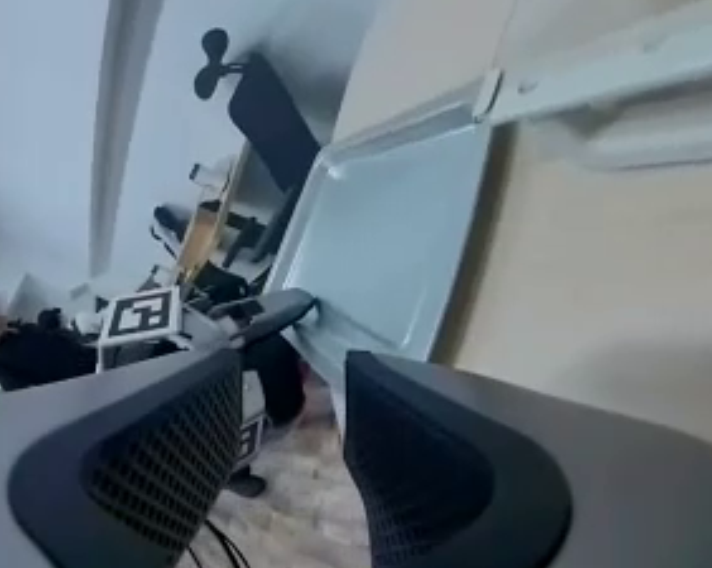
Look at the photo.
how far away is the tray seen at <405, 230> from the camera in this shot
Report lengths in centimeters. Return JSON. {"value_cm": 29.1}
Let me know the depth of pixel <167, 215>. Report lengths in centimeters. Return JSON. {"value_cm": 235.7}
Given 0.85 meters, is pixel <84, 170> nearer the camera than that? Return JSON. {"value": false}
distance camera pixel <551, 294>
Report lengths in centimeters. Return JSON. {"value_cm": 16.7}
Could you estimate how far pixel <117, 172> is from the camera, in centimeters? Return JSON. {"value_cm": 201.5}
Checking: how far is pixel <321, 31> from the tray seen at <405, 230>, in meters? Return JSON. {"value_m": 1.254}
